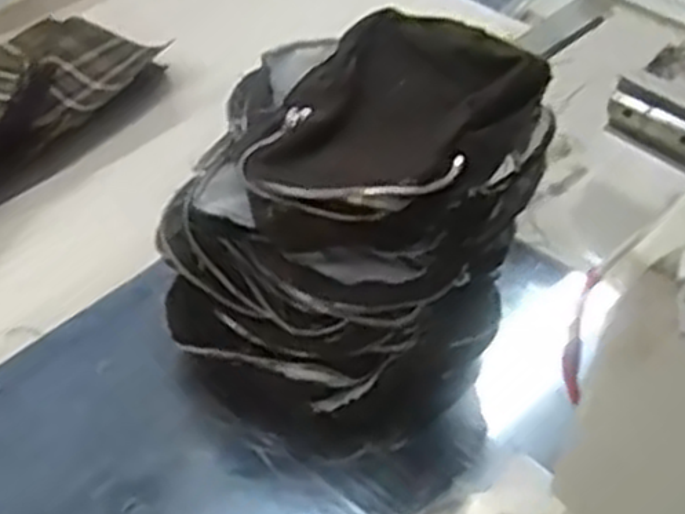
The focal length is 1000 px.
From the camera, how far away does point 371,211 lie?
16.94 inches

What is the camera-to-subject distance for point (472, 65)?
18.81 inches

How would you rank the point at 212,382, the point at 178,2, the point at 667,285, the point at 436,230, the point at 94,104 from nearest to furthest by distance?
the point at 667,285 → the point at 436,230 → the point at 212,382 → the point at 94,104 → the point at 178,2

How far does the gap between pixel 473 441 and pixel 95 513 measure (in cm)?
20.2

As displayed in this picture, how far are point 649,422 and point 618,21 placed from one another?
2.006 feet

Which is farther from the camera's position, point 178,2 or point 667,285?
point 178,2

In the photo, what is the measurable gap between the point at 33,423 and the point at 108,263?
0.454 feet

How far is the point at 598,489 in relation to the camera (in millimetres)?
306

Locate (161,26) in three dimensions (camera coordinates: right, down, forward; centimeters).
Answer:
(-15.2, -19.4, 83.9)

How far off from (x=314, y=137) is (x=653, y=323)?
0.263 metres

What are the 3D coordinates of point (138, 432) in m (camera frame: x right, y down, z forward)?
(-0.103, 0.089, 0.506)

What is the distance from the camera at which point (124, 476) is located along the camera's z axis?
0.487 m

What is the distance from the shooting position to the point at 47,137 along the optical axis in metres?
0.685

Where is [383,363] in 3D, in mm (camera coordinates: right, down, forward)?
(21, 54, 509)

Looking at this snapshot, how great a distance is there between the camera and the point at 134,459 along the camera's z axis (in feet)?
1.622

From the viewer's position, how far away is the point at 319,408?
0.496m

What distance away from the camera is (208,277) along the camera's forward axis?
0.513 metres

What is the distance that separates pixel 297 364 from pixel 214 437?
57 millimetres

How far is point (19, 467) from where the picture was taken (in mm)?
485

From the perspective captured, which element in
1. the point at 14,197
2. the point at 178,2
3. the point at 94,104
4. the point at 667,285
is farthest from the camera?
the point at 178,2

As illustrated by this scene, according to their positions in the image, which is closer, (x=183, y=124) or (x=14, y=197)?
(x=14, y=197)

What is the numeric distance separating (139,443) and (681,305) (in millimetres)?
327

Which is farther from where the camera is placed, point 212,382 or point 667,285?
point 212,382
